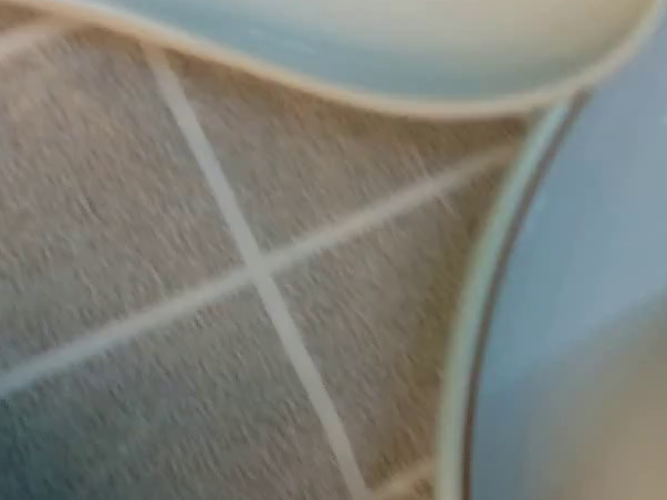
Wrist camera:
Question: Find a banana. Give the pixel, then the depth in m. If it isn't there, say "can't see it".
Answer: can't see it

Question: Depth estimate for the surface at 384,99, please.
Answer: around 0.130 meters

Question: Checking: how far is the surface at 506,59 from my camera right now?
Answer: around 0.133 meters

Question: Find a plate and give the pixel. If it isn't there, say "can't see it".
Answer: 643,282

